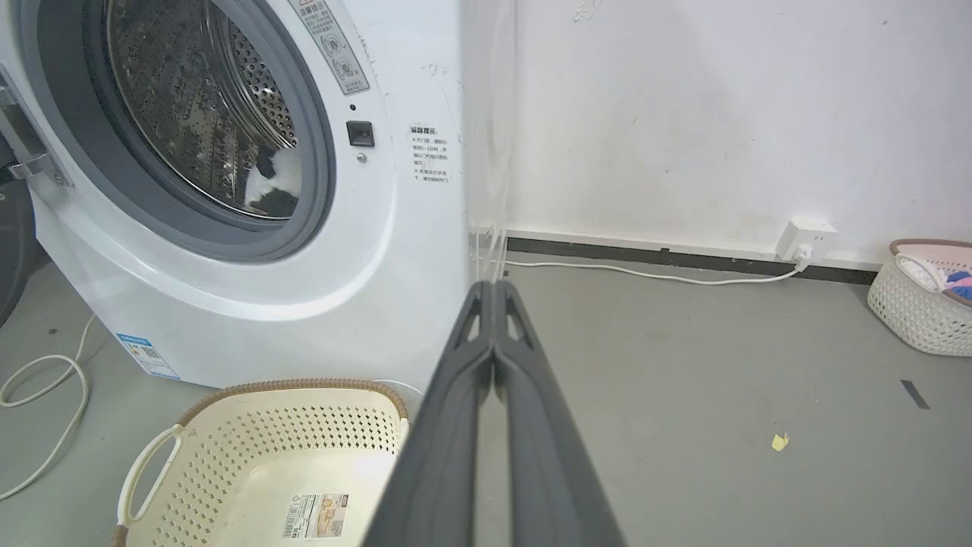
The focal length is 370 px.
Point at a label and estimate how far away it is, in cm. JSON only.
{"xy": [319, 510], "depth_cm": 51.1}
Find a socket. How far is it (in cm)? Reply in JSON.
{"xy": [808, 232], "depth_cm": 81.1}
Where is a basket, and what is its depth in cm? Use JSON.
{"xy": [275, 473], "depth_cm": 55.0}
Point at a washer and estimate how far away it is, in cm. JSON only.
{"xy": [247, 135], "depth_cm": 57.2}
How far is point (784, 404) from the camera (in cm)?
64.6
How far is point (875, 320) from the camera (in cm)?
80.2
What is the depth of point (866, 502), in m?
0.510
